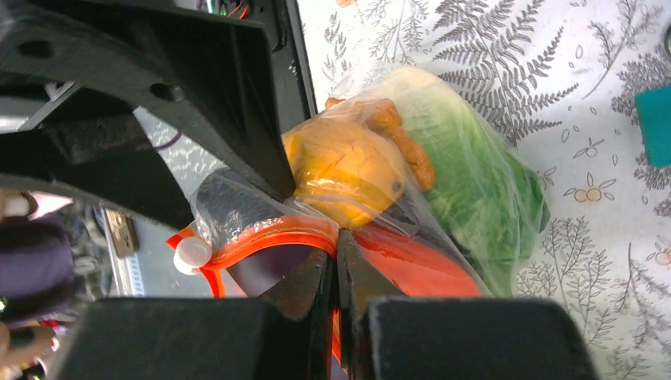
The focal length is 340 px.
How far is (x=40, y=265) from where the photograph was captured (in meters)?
0.88

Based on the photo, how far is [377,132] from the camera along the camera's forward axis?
193 millimetres

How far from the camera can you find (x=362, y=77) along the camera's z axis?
1.121 feet

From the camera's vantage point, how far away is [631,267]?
242 millimetres

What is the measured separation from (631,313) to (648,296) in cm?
1.7

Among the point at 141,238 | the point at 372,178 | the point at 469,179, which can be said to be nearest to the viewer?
the point at 372,178

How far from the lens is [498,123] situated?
11.02 inches

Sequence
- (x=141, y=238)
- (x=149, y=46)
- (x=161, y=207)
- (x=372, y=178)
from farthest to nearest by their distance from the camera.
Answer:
(x=141, y=238) > (x=161, y=207) > (x=372, y=178) > (x=149, y=46)

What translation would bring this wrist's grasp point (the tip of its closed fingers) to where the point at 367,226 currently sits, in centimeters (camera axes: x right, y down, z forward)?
(1.5, -0.2, 1.9)

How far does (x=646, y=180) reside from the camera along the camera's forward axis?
23.3 centimetres

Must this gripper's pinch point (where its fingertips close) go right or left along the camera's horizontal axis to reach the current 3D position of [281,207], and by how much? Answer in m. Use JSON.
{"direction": "left", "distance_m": 0.026}

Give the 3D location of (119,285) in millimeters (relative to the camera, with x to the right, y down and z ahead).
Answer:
(-459, 191, 708)

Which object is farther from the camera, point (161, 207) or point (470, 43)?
point (470, 43)

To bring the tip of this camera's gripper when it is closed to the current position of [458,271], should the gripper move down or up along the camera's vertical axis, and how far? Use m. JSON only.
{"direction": "down", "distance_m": 0.024}

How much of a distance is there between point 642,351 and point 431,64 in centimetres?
27.3

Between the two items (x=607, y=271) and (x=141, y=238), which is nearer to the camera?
(x=607, y=271)

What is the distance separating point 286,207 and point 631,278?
0.836 feet

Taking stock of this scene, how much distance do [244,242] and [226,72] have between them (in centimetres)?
7.3

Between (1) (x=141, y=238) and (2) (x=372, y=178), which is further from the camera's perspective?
(1) (x=141, y=238)

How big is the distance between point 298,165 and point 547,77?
21.0 centimetres

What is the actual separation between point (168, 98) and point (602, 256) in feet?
0.98

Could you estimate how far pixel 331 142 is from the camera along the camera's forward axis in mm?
178

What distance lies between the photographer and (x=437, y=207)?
20.6cm

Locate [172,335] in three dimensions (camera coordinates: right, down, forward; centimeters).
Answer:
(-1.5, 1.3, 3.2)

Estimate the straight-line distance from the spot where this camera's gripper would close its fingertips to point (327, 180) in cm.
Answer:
3.2

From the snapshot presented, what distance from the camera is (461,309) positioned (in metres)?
0.03

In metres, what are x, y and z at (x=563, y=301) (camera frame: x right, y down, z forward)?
(0.178, 0.085, 0.268)
